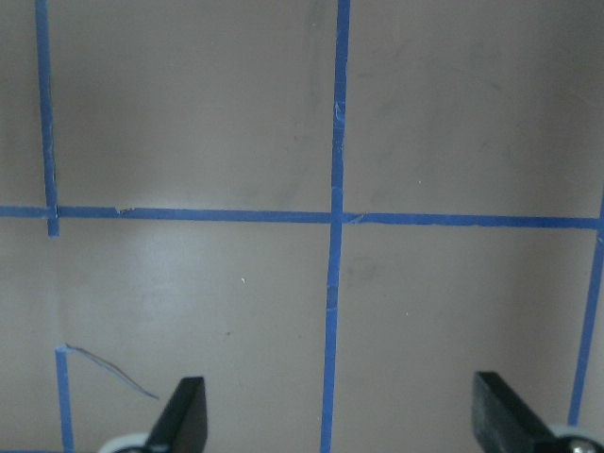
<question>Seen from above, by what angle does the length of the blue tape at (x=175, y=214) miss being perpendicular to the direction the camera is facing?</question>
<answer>Around 2 degrees</answer>
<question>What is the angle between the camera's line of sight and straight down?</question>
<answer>Around 10 degrees</answer>
